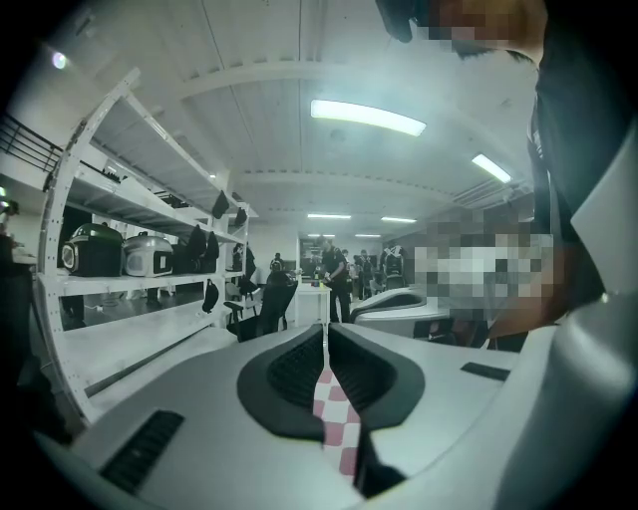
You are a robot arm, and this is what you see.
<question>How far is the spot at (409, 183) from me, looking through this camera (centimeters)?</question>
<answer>289.5 centimeters</answer>
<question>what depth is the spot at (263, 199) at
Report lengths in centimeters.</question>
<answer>363.9 centimeters</answer>
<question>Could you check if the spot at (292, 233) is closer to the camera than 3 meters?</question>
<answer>no</answer>
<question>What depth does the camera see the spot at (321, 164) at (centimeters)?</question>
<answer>244.1 centimeters</answer>
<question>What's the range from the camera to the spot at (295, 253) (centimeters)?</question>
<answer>497.3 centimeters</answer>
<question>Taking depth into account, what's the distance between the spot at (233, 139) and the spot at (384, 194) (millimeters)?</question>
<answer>3280 millimeters</answer>
